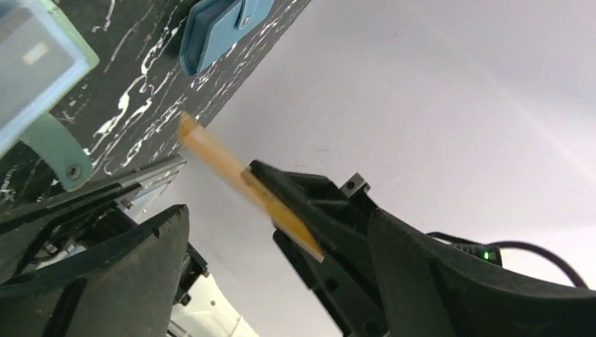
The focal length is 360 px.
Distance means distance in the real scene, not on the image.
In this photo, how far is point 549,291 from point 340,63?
2.110 feet

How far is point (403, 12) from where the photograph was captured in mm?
652

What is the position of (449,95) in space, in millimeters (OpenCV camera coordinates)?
(279, -134, 670)

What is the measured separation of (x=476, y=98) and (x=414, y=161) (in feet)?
0.523

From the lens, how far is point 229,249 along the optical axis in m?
0.738

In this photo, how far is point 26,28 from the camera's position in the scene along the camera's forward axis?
132mm

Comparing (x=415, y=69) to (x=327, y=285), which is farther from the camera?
(x=415, y=69)

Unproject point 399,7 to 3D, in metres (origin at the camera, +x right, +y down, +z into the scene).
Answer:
(0.182, -0.290, 0.650)

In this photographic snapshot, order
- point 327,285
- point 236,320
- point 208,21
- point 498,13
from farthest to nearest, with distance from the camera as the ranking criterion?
point 498,13
point 236,320
point 208,21
point 327,285

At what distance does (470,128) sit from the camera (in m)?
0.677

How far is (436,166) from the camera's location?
69.0 cm

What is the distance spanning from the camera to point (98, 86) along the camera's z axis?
23.1 cm

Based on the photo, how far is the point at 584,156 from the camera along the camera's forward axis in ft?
2.216

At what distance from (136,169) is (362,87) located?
1.388 feet

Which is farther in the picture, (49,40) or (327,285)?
(327,285)

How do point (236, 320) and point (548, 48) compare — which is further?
point (548, 48)

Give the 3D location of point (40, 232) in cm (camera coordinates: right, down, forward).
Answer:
(-25.4, 6.4, 33.7)

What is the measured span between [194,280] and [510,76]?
64.1 cm

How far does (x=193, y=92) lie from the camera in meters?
0.431

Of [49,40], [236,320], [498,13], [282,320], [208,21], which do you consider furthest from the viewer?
[282,320]

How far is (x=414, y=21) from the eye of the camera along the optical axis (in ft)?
2.143

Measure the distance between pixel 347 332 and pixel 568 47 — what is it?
69.8 cm

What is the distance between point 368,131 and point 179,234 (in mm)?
587
